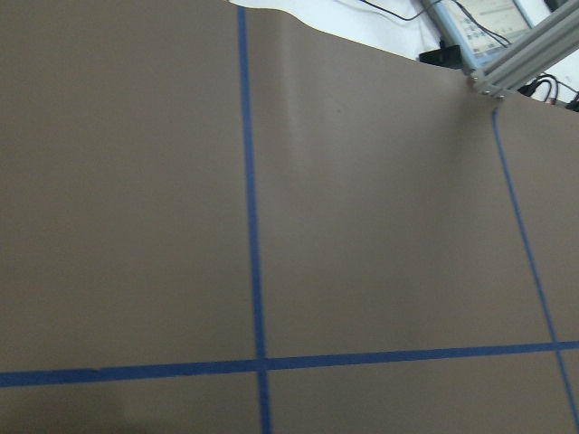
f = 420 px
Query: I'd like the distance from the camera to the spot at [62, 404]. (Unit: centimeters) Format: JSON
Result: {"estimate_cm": 30.2}
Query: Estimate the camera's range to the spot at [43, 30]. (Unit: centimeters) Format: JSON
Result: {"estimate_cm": 38.4}
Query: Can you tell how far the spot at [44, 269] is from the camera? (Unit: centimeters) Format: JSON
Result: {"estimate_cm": 32.5}
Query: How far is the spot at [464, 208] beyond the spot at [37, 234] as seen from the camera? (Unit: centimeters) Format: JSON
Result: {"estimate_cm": 21.7}
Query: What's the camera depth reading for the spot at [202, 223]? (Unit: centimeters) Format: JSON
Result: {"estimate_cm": 39.0}
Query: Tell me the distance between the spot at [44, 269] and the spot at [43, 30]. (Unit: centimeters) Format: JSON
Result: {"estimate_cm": 22.4}
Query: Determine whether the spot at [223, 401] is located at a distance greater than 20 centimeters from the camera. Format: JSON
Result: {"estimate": true}
